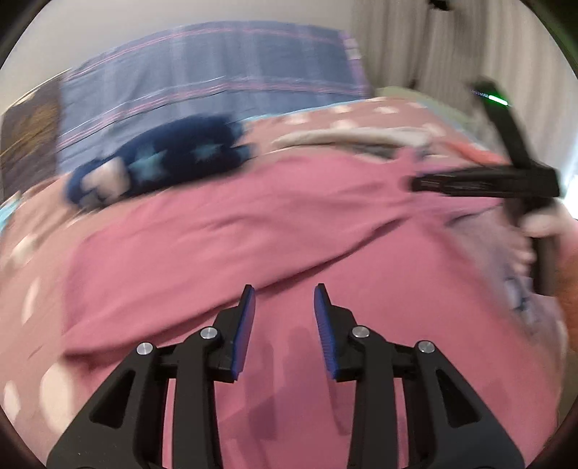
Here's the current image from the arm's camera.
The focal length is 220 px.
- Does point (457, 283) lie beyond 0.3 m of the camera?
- No.
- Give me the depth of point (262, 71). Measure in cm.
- 73.9 cm.
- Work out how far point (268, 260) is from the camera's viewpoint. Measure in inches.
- 7.1 in.
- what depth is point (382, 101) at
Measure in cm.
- 71.0 cm.
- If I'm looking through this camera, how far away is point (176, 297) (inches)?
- 5.9 in.
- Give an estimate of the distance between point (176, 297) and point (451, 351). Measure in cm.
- 21.7 cm.
